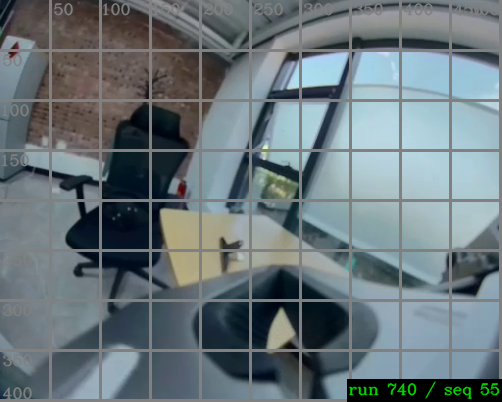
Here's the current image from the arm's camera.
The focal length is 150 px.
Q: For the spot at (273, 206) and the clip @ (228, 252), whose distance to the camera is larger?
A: spot at (273, 206)
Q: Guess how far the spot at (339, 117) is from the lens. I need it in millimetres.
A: 1044
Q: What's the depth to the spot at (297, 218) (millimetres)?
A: 1227
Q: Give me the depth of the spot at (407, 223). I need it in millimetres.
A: 671
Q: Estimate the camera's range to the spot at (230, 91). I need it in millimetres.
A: 1928
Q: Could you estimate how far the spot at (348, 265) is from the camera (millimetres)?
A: 943
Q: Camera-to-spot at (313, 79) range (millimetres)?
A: 1333
